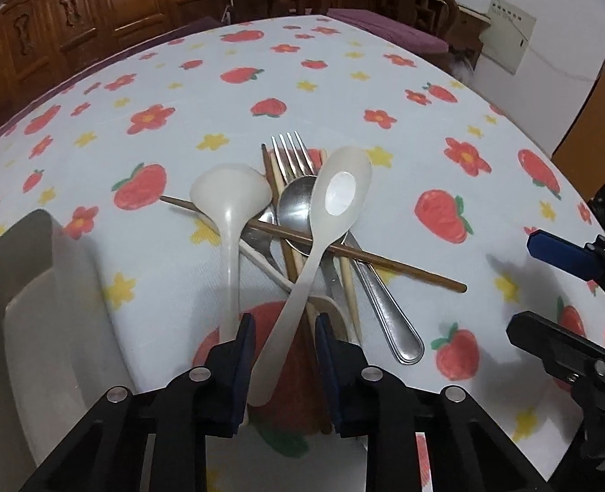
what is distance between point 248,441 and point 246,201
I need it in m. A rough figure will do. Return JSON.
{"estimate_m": 0.14}

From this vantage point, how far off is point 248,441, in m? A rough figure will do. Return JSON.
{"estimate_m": 0.11}

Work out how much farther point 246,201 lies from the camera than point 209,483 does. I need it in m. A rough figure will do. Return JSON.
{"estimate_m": 0.07}

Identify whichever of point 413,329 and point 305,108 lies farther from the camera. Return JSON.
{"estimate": "point 305,108"}

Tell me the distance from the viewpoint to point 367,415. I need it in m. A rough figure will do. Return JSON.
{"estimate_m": 0.07}

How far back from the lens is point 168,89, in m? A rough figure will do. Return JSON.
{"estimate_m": 0.28}

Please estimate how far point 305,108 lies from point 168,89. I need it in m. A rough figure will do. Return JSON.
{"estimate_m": 0.18}

